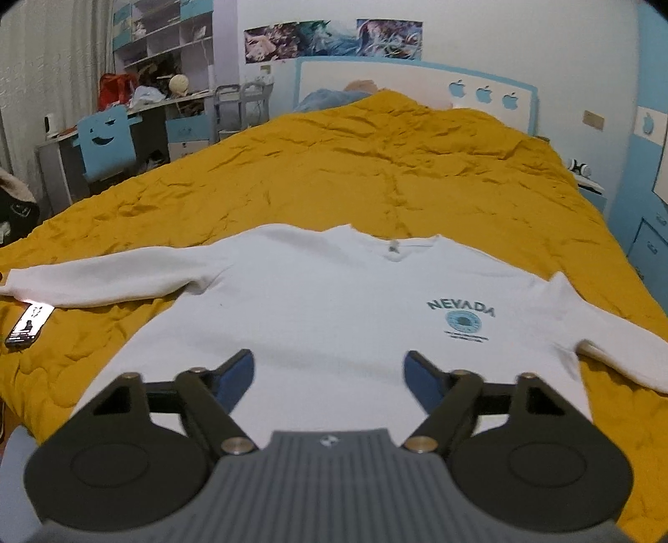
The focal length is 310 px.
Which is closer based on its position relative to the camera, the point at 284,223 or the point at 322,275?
the point at 322,275

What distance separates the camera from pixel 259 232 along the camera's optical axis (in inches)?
21.23

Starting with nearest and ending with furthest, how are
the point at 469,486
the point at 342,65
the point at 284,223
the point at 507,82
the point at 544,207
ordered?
the point at 469,486, the point at 284,223, the point at 544,207, the point at 507,82, the point at 342,65

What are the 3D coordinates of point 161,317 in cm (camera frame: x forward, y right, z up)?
(33.2, -20.1, -4.1)

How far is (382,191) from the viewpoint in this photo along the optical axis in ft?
2.492

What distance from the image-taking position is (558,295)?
39.2 centimetres

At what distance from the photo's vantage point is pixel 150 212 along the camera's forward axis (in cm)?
64.7

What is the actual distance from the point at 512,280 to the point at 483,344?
17.9cm

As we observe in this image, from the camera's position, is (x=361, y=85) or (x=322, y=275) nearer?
(x=322, y=275)

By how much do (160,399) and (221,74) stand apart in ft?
7.882

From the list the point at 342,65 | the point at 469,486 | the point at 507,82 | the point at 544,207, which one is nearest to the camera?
the point at 469,486

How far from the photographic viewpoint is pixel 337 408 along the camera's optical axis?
24.8cm

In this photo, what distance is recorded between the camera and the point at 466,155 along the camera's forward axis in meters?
1.110

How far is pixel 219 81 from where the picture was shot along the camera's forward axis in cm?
179.2

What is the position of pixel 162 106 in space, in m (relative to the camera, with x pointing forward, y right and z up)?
(1.834, -1.266, 1.334)

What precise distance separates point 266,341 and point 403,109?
4.807 ft

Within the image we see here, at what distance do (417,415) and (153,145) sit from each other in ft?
8.883

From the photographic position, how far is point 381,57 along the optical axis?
62.68 inches

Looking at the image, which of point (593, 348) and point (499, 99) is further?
point (499, 99)

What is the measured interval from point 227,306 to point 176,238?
274mm

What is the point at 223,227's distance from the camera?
58.6 cm

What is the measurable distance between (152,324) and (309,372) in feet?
0.637

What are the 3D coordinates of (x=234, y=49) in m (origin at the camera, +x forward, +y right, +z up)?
(1.748, -0.709, 1.732)
